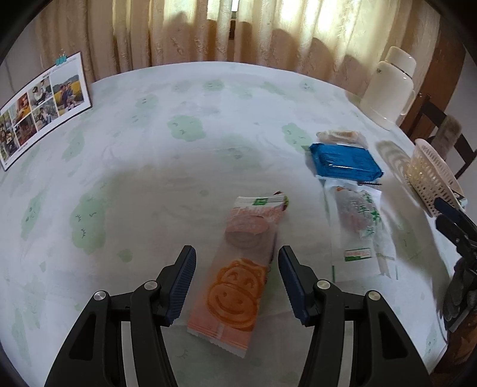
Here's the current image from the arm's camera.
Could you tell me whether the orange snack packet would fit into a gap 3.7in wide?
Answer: yes
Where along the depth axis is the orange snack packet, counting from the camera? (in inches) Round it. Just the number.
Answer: 4
